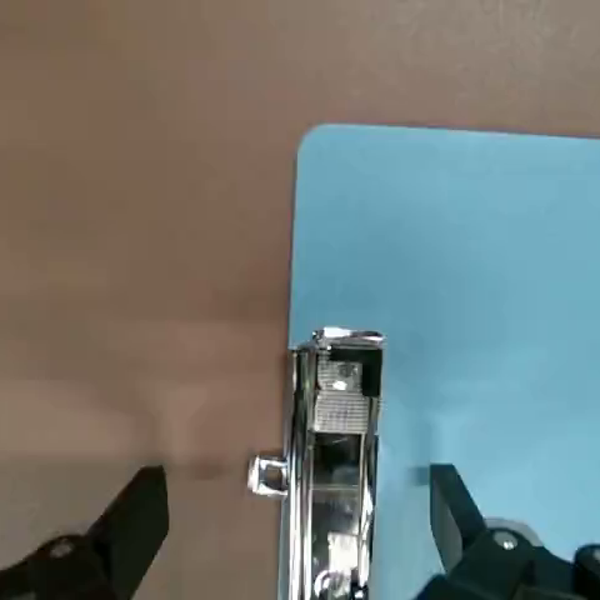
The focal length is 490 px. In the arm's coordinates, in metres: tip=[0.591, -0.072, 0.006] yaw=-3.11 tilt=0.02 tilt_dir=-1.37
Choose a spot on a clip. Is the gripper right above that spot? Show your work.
Clip: pixel (338, 455)
Going straight down, the gripper lands at: (302, 471)
Gap right in the picture: about 0.011 m
Gap up in the picture: about 0.009 m
Picture right, in the arm's axes = (cos(yaw), sin(yaw)) = (cos(-3.11), sin(-3.11)) = (-1.000, -0.032)
Picture up, in the arm's axes = (-sin(yaw), cos(yaw)) = (0.032, -1.000)
Move = gap right * picture right + gap up * picture up = 0.011 * (-1.000, -0.032) + 0.009 * (0.032, -1.000) = (-0.011, -0.009) m
Target = tip + move = (0.591, -0.072) + (-0.011, -0.009) = (0.580, -0.081) m
Distance to move = sqrt((-0.011)^2 + (-0.009)^2) = 0.014 m
Lined up (within 0.02 m)? 0.014 < 0.02, so yes
